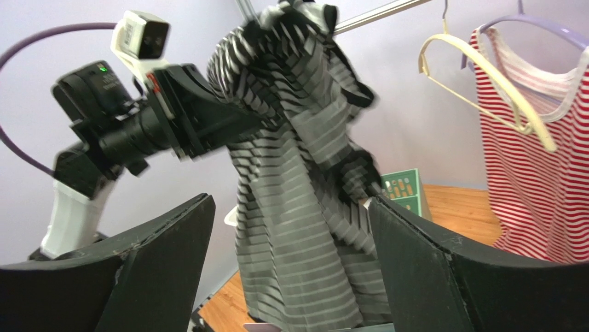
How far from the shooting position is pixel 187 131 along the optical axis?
0.308 m

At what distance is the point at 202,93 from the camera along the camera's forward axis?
12.05 inches

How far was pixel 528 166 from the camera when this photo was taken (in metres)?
0.517

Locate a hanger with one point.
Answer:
(498, 91)

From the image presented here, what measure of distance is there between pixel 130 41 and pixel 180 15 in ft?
2.268

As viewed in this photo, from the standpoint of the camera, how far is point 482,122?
588 millimetres

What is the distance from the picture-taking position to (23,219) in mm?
680

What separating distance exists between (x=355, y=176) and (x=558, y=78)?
0.325 metres

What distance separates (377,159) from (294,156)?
79.3cm

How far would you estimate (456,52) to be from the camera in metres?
0.671

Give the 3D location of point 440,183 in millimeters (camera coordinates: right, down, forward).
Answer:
(461, 56, 911)

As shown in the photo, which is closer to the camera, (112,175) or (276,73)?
(276,73)

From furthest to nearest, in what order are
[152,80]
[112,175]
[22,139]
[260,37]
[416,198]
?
[22,139] → [416,198] → [112,175] → [152,80] → [260,37]

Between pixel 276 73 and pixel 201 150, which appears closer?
pixel 276 73

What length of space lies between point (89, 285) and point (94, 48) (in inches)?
34.99

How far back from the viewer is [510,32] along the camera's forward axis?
1.919 feet

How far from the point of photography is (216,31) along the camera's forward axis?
961 mm

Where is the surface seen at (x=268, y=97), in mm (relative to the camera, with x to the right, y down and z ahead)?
(-22, -67, 292)
